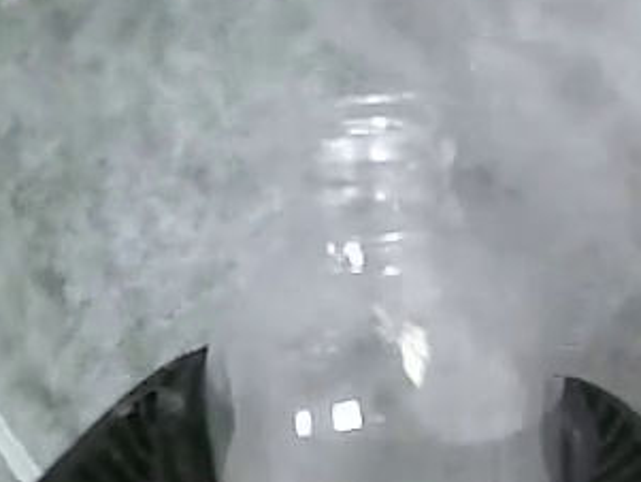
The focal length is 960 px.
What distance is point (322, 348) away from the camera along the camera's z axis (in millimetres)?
141

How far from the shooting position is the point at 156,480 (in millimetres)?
108

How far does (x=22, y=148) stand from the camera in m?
0.141

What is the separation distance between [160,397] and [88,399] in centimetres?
3.9

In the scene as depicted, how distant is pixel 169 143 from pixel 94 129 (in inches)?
0.41

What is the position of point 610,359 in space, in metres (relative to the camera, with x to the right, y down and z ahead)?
(0.049, 0.020, 0.158)

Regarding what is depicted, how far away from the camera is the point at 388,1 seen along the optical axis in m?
0.137

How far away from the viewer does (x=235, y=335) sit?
14.6cm

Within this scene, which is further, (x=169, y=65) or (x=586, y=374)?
(x=586, y=374)

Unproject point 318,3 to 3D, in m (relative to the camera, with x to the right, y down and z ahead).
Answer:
(0.000, -0.034, 0.136)

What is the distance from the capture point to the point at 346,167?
14.3cm

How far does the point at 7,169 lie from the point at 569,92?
8.3cm

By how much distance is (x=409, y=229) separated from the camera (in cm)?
14.1

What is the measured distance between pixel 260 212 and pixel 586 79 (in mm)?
53

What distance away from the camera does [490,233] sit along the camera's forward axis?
148 millimetres
